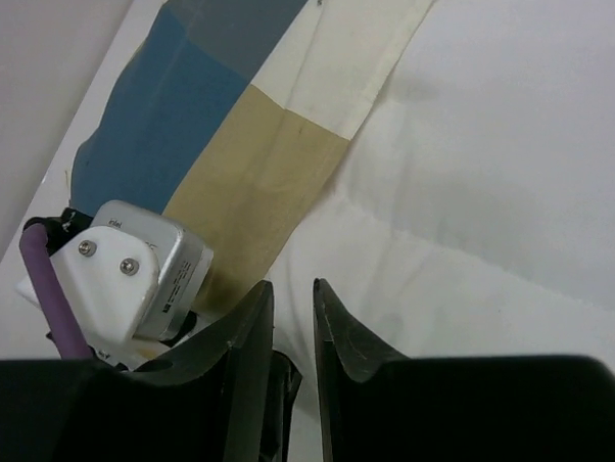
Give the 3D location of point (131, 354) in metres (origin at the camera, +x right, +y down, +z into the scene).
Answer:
(-0.085, 0.059, 0.189)

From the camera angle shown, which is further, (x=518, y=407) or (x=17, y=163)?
(x=17, y=163)

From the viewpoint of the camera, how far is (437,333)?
9.28 inches

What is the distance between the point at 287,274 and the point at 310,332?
1.91 inches

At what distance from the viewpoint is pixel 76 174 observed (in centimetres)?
53.1

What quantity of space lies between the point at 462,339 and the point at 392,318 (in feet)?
0.144

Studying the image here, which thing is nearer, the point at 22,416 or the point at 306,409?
the point at 22,416

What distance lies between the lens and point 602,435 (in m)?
0.028

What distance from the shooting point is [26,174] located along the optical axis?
58.6 cm

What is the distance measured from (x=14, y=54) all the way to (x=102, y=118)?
15.0cm

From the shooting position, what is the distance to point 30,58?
0.546 meters

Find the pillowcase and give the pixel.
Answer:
[253,162]

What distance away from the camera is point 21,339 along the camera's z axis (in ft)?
1.634

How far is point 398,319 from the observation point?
0.251m

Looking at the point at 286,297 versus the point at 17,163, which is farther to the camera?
the point at 17,163

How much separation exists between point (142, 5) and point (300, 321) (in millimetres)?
576

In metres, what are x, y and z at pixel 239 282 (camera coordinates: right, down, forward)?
(-0.057, 0.043, 0.331)

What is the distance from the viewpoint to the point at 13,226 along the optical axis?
0.597 meters
